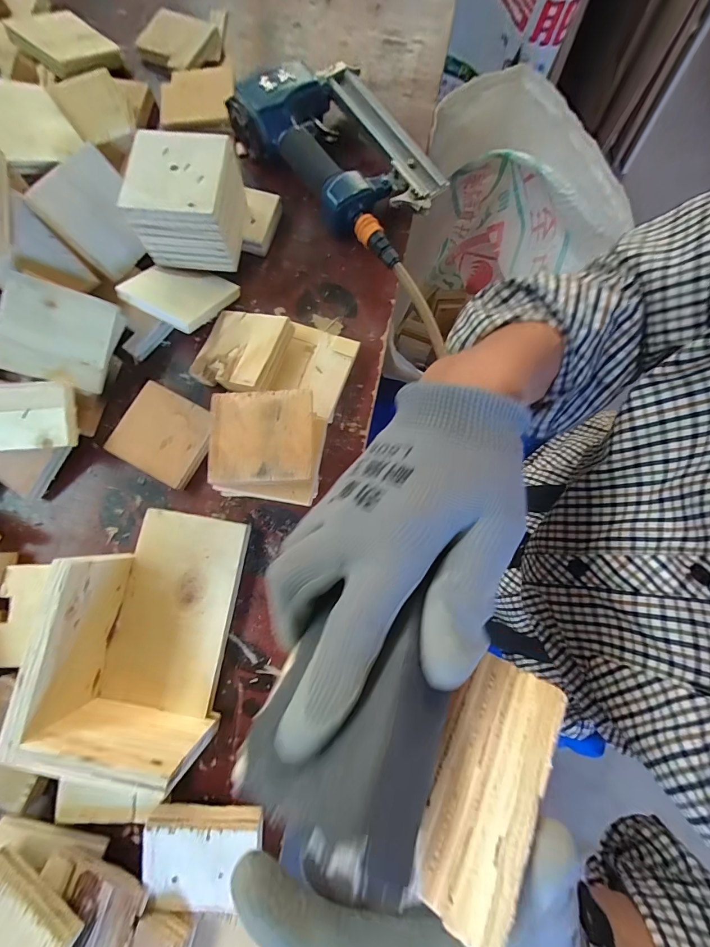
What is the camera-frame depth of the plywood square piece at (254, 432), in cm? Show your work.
Edges: (209, 438), (313, 438)
Real size parallel to the image plane ≈ 9.2 cm
Apparent size = 313 - 209 = 104 px
Focal length ≈ 370 px
Depth = focal length * real size / apparent size = 370 * 9.2 / 104 = 32.7 cm
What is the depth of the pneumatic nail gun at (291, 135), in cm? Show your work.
Edges: (292, 63), (417, 211)
Real size parallel to the image plane ≈ 22.7 cm
Apparent size = sqrt((417 - 292)^2 + (211 - 63)^2) = 194 px
Depth = focal length * real size / apparent size = 370 * 22.7 / 194 = 43.3 cm
